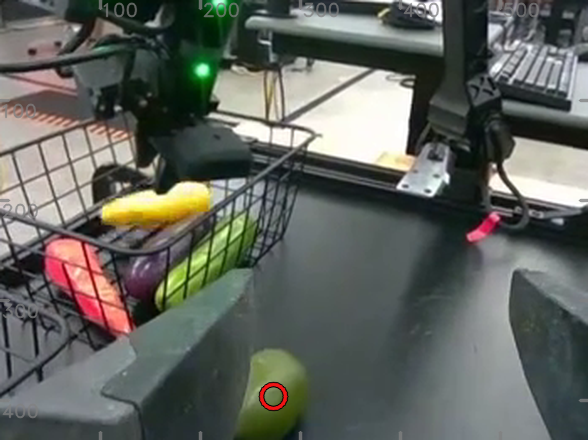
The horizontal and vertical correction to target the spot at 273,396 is 52 mm left and 189 mm down.
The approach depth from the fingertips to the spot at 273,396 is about 192 mm.
